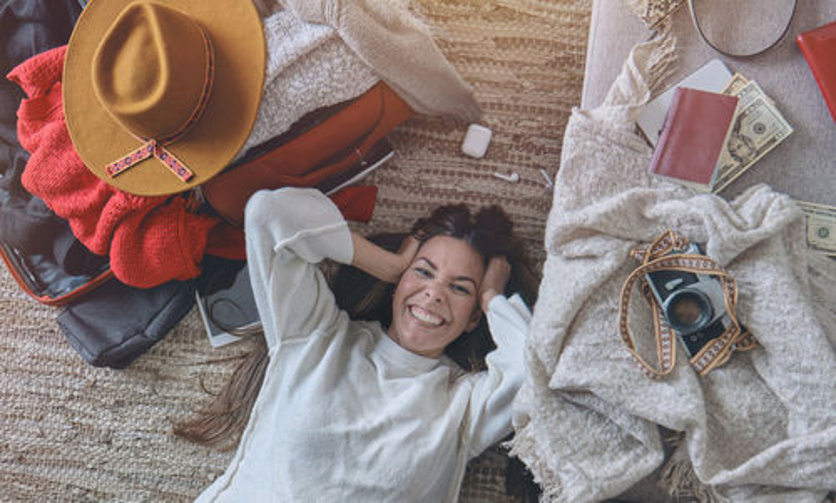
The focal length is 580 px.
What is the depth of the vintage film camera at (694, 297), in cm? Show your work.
Edge pixels: (669, 252), (720, 337)
Real size ≈ 15.2 cm
Apparent size = sqrt((720 - 669)^2 + (337 - 252)^2) = 99 px
Depth = focal length * real size / apparent size = 580 * 15.2 / 99 = 89.1 cm
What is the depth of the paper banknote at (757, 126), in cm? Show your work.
Edge pixels: (711, 191), (791, 125)
Real size ≈ 16.9 cm
Apparent size = sqrt((791 - 711)^2 + (191 - 125)^2) = 104 px
Depth = focal length * real size / apparent size = 580 * 16.9 / 104 = 94.2 cm
